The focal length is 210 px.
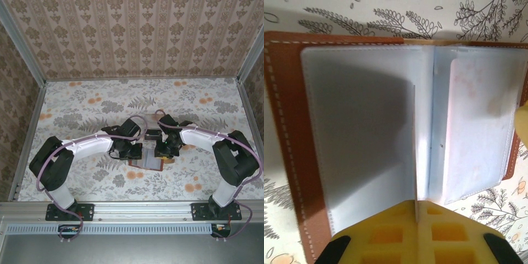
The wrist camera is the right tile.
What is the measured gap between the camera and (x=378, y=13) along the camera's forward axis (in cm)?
9.9

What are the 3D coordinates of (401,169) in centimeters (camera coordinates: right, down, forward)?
(0.3, 2.1, 12.3)

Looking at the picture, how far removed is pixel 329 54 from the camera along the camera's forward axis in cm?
9.3

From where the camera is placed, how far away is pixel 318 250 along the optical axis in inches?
4.97

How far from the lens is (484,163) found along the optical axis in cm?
14.0

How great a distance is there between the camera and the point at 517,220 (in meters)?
0.210

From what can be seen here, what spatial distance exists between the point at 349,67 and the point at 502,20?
98mm

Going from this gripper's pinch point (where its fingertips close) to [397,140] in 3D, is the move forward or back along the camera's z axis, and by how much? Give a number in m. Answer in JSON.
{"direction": "forward", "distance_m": 0.023}

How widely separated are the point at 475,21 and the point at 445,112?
0.056 m

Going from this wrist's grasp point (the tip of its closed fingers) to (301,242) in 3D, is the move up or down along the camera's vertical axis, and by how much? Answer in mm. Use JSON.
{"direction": "down", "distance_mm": 27}

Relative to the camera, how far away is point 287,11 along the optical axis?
87 mm

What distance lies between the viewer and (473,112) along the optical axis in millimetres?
121

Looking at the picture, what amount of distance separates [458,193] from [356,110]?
86 mm

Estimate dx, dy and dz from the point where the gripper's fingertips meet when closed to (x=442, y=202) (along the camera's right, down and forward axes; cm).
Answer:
(2.0, 1.1, 4.1)

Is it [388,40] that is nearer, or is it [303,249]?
[388,40]

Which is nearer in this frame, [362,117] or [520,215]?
[362,117]

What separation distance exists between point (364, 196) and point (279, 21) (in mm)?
90

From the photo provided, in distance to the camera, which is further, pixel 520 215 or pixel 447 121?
pixel 520 215

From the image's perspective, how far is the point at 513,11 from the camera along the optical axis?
12.5 cm

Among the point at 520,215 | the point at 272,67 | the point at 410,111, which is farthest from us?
the point at 520,215

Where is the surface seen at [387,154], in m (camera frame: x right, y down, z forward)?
(-0.005, 0.012, 0.117)

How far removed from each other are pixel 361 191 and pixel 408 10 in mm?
96

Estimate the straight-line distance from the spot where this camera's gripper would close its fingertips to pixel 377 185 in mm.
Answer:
34

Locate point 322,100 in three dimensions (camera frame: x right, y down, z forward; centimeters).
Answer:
(-3.3, -1.4, 9.8)

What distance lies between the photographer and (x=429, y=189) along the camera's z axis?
0.136m

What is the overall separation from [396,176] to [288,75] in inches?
2.90

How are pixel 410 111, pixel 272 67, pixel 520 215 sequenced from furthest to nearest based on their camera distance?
pixel 520 215
pixel 410 111
pixel 272 67
